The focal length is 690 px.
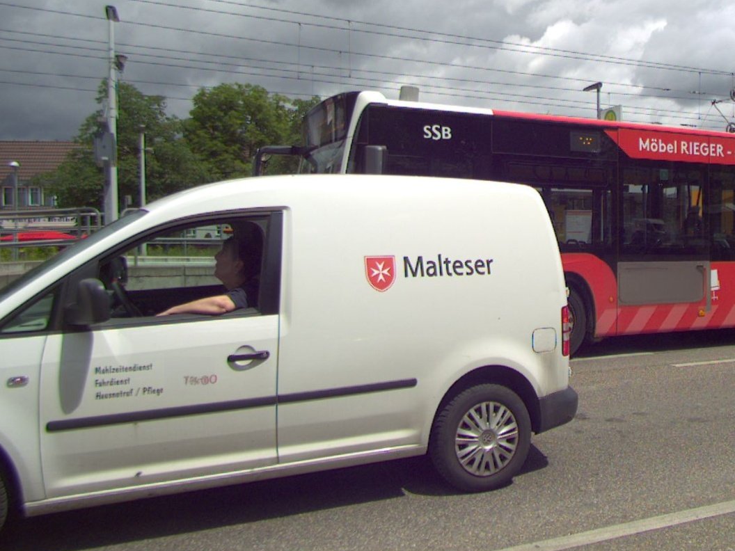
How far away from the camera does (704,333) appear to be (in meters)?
9.43

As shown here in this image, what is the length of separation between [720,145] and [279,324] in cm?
738

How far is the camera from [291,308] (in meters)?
3.63

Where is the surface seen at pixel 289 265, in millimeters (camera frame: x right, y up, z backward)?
(-396, 54, -3656)

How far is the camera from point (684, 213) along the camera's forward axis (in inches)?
411

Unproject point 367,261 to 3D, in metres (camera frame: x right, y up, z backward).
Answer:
(0.01, 0.08, -3.81)

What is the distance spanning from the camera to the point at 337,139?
6927 mm

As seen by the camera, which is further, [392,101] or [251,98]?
[251,98]

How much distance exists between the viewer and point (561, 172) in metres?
10.5

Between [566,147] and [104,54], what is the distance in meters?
7.68

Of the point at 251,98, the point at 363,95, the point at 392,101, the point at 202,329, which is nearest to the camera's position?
the point at 202,329

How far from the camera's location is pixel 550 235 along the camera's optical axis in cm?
411

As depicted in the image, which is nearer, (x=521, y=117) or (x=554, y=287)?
(x=554, y=287)

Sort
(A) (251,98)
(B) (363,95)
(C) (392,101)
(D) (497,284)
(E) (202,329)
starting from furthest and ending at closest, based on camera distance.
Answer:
(A) (251,98) > (C) (392,101) > (B) (363,95) > (D) (497,284) > (E) (202,329)

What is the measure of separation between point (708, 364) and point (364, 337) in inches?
210

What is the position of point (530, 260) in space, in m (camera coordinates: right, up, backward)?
(1.01, 0.08, -4.16)

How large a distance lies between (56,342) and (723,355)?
7436mm

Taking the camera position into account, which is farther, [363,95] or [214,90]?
[214,90]

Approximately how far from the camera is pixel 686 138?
329 inches

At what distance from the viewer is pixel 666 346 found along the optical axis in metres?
8.71

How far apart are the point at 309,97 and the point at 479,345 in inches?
1172

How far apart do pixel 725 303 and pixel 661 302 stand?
1125 mm

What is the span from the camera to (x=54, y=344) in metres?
3.27
